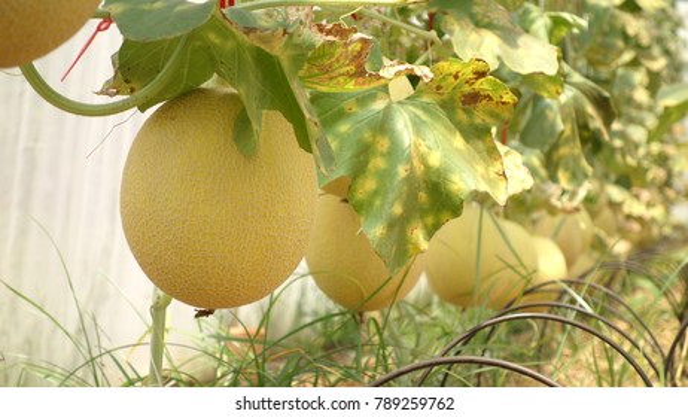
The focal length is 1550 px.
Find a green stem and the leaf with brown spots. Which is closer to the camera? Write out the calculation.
Green stem: at (107, 106), depth ≈ 101.6 cm
Leaf with brown spots: at (419, 154), depth ≈ 116.5 cm
Comparison: 101.6 < 116.5
Closer to the camera: green stem
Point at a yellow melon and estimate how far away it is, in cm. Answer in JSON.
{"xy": [216, 201], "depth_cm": 103.7}
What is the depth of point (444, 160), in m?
1.16
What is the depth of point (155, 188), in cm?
104.4
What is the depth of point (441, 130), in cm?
118.9
